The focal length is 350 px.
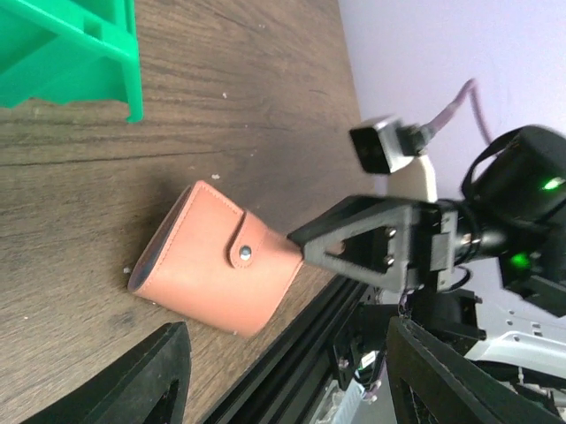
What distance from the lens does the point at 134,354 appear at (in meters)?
0.07

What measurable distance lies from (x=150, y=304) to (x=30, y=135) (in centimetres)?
11.1

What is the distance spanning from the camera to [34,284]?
0.16 meters

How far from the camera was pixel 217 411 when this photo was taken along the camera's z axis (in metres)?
0.24

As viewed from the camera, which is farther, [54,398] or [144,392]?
[54,398]

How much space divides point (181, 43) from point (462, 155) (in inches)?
22.64

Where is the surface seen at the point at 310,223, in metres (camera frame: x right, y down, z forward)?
(0.019, 0.007, 0.272)

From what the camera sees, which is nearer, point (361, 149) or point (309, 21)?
point (361, 149)

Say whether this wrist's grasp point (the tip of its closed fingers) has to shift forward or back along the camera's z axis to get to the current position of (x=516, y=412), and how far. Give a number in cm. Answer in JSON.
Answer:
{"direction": "back", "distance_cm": 4.4}

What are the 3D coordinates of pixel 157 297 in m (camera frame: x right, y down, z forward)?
(-0.074, 0.047, 0.199)

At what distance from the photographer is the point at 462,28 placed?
2.034ft

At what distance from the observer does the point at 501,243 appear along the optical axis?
0.955 feet

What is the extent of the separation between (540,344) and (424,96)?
0.47 metres

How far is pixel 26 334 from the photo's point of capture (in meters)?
0.15

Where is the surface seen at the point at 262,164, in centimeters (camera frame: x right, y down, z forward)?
(-2.4, -5.0, 34.2)

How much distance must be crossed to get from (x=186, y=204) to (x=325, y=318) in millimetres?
269

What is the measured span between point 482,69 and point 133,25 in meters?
0.64

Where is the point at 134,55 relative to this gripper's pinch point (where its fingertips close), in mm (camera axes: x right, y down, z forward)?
(-57, -94, 32)

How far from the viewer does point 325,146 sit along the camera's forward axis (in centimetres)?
49.7

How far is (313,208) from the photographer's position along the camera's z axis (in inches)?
16.98

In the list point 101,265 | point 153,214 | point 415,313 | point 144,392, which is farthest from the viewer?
point 415,313

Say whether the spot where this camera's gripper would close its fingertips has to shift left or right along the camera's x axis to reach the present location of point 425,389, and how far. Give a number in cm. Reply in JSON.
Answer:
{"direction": "right", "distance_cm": 2.8}

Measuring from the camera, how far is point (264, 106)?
1.186 feet

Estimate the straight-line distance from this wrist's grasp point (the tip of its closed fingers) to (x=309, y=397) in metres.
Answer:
0.30

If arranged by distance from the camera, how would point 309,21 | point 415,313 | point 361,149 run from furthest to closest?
point 309,21 > point 415,313 > point 361,149

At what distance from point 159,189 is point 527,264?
289 millimetres

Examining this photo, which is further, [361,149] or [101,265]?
[361,149]
